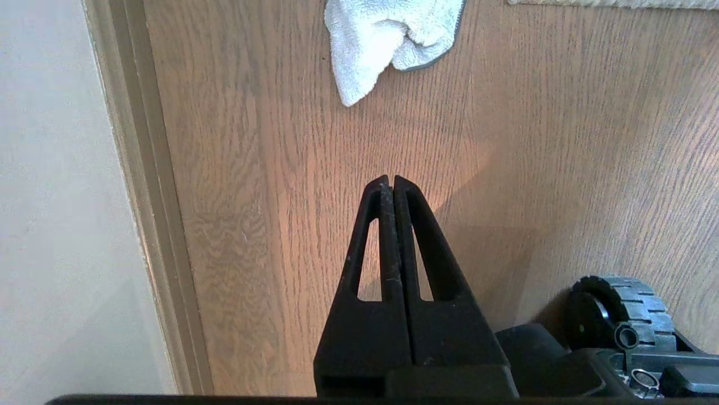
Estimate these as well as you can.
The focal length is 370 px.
Check which of the cloth at pixel (390, 43) and the point at (272, 382) is farther from the camera. point at (272, 382)
Is it the point at (193, 386) or the point at (94, 199) that's closer to the camera? point at (94, 199)
How long would a straight line from the point at (272, 382) to the cloth at pixel (390, 43) be? In centimeters, please. Leave out the unit. 57.4
The point at (255, 62) — depth? In centimeters, please. Leave out the unit. 42.3
Depth to the point at (344, 235), please. In centimeters, please. Leave out the unit. 51.8
